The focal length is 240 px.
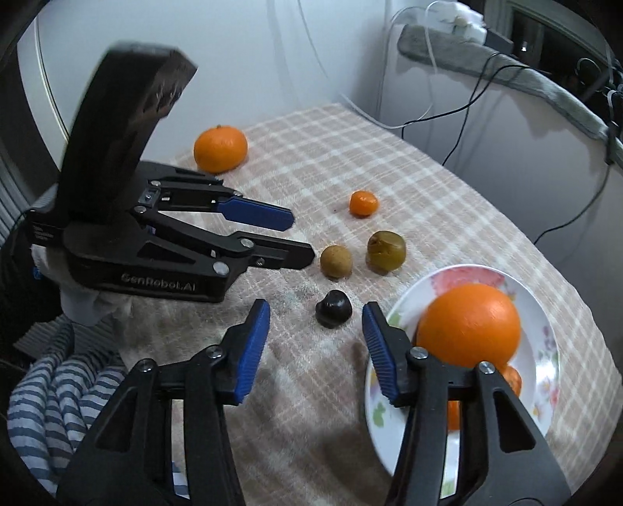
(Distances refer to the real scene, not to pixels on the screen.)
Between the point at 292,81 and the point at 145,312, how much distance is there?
421mm

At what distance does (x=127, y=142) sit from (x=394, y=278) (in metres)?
0.205

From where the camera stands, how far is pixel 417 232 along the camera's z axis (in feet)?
0.734

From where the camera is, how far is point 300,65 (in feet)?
1.123

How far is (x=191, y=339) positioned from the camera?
0.162 meters

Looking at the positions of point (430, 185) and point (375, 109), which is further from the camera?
point (375, 109)

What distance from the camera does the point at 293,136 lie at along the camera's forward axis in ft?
1.114

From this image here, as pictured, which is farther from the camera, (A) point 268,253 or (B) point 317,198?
(B) point 317,198

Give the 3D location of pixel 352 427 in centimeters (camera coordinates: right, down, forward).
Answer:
(2.6, 12.1, 12.5)

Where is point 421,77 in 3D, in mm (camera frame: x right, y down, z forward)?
(223, -346, 365)

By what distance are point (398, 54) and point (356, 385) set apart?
576 millimetres

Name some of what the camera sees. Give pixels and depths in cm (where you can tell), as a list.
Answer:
- tangerine [220, 149]: 25.9 cm
- big orange [468, 325]: 10.6 cm
- dark fruit [333, 310]: 16.1 cm
- flowered plate [545, 343]

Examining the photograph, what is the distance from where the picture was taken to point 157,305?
0.178 metres

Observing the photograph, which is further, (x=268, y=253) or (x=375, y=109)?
(x=375, y=109)

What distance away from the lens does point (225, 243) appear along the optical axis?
4.48 inches

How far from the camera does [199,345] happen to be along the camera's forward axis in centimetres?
16.0

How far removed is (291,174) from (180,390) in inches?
10.08

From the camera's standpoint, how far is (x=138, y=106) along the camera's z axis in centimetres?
5.8
